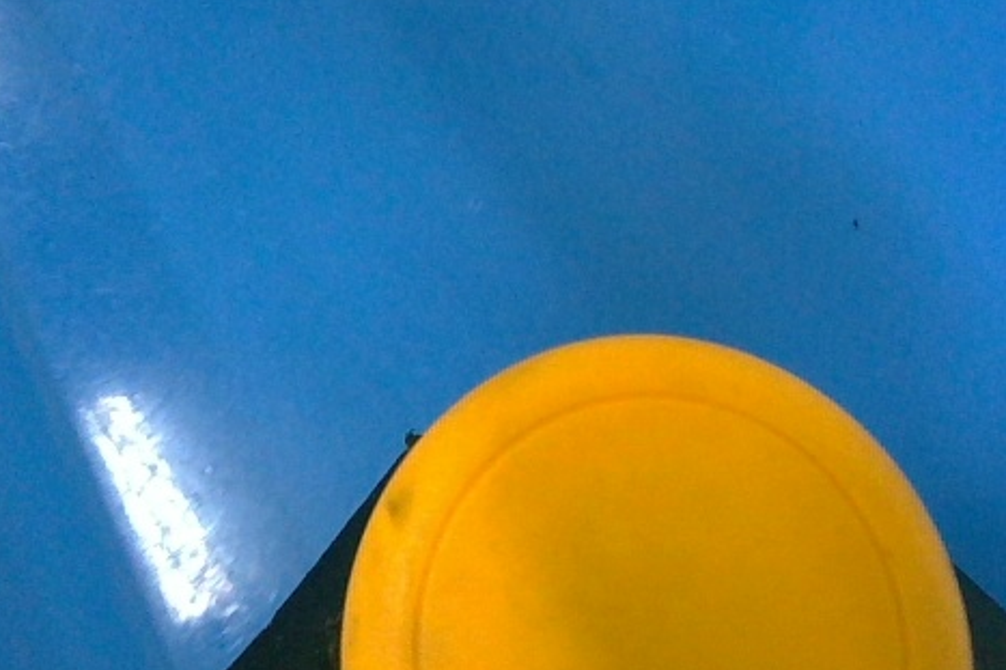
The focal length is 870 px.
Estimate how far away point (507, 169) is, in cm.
14.6
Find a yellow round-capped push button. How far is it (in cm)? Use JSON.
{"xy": [647, 565], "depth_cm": 6.3}
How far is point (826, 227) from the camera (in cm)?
14.2
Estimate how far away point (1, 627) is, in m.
0.106
